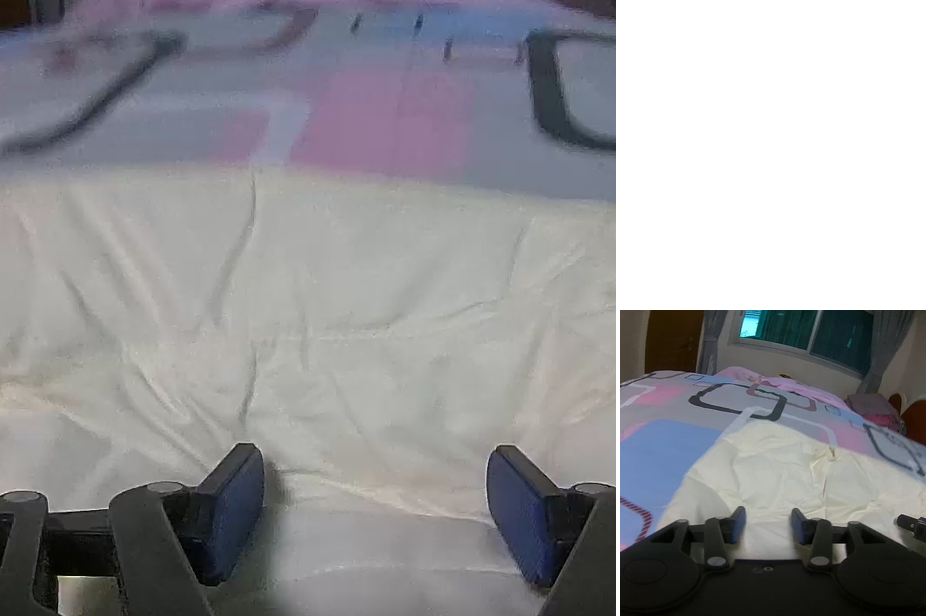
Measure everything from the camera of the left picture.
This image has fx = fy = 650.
How far is point x=494, y=48 away from the bed at x=421, y=110, in cm? Just the number.
Answer: 15.3
depth of the bed at x=421, y=110
[cm] Just the number.
Answer: 40.6
From where the camera stands, is point x=494, y=48 or point x=85, y=146 closer?
Answer: point x=85, y=146
I'd like the distance from the camera to point x=210, y=95. [cm] Just the number.
Answer: 45.6
What distance separates point x=573, y=117 from the camera, in cm? Just the number.
Answer: 38.7
What depth would a depth sensor at the camera report for point x=266, y=110, in cm? Just the number.
Answer: 42.5
distance camera point x=500, y=108
[cm] Just the number.
Answer: 40.4
